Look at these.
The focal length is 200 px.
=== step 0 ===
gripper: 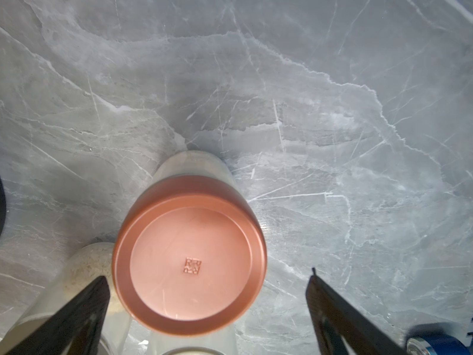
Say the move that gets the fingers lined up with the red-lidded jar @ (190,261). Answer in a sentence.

Lining the jaws up with the red-lidded jar @ (190,261) requires a translation of 10 mm left and 1 mm up.

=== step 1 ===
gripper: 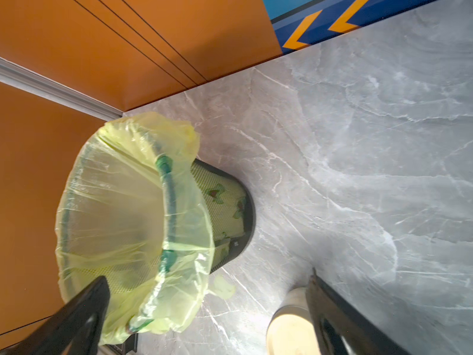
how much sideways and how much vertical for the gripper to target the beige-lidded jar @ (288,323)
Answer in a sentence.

Aligning the claw with the beige-lidded jar @ (288,323) in the gripper's own frame takes 103 mm right and 185 mm down.

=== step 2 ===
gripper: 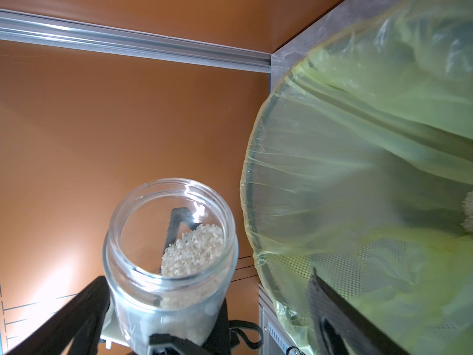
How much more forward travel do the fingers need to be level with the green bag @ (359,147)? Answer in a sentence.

Depth-wise, along the approach, the green bag @ (359,147) lies in front of the fingers by 159 mm.

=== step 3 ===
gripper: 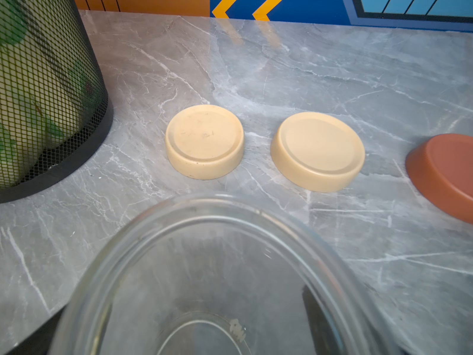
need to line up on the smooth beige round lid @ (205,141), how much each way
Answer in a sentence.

The end effector points straight at the smooth beige round lid @ (205,141) after shifting 4 mm left and 25 mm up.

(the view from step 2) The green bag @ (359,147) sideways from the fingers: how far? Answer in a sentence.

The side offset from the fingertips to the green bag @ (359,147) works out to 176 mm right.

